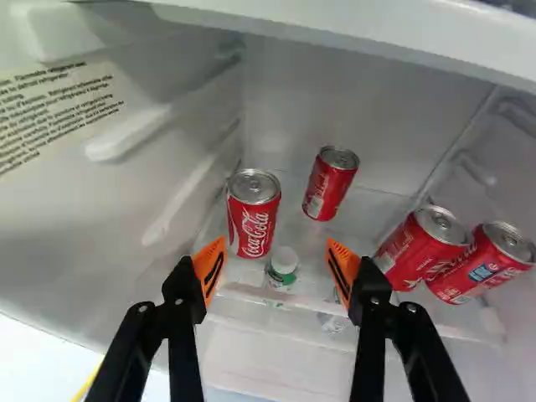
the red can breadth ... 2 inches
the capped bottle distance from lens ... 12 inches
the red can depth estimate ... 8 inches
